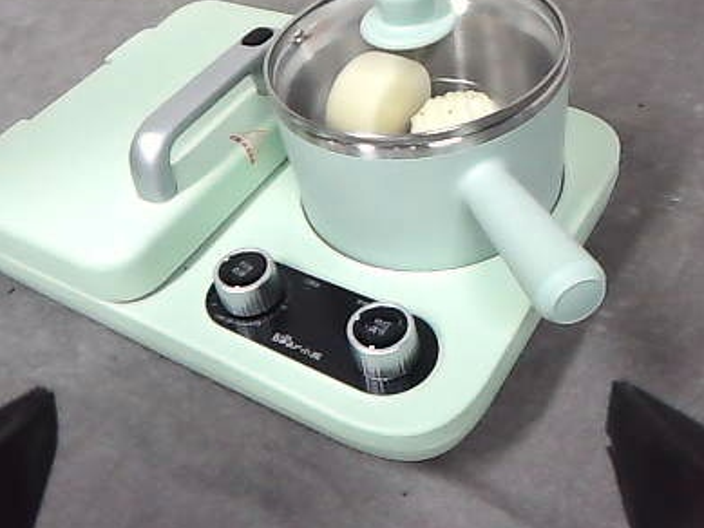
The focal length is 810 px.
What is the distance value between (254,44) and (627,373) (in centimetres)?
28.0

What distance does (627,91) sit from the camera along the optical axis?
59.3 cm

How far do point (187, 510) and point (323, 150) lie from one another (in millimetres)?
194

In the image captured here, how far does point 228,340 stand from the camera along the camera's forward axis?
41.8 centimetres

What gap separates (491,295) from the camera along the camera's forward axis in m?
0.412

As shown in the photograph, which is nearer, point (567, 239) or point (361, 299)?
point (567, 239)

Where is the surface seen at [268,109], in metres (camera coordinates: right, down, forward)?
(-0.051, -0.095, 0.496)

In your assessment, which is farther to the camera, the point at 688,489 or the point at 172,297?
the point at 172,297

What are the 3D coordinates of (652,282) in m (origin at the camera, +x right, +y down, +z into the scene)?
(0.171, 0.010, 0.471)

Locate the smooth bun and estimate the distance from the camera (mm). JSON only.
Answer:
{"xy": [380, 93], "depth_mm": 436}

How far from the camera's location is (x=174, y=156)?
0.452 m

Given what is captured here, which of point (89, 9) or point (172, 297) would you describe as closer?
point (172, 297)

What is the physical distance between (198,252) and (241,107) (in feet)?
0.304

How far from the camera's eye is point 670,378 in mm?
428

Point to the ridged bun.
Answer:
(456, 111)

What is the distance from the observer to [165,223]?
0.444 meters

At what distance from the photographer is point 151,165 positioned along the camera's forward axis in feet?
1.434

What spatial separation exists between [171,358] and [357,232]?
12.5cm

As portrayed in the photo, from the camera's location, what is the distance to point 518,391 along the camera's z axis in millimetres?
437
